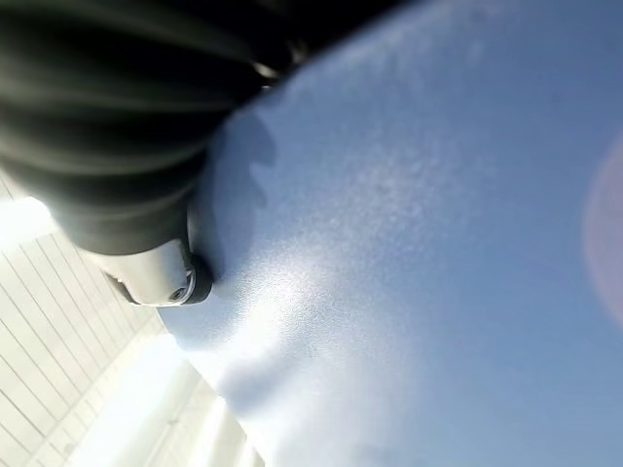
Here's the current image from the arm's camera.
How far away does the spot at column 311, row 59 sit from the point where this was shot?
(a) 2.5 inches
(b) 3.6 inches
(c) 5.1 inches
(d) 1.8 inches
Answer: a
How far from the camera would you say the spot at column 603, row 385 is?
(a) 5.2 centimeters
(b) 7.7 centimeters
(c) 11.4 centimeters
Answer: b
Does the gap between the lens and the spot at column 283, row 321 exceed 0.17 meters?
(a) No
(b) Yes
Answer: a
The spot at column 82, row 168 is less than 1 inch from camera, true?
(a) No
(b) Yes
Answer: a
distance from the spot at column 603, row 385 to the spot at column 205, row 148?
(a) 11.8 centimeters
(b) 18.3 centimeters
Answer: a
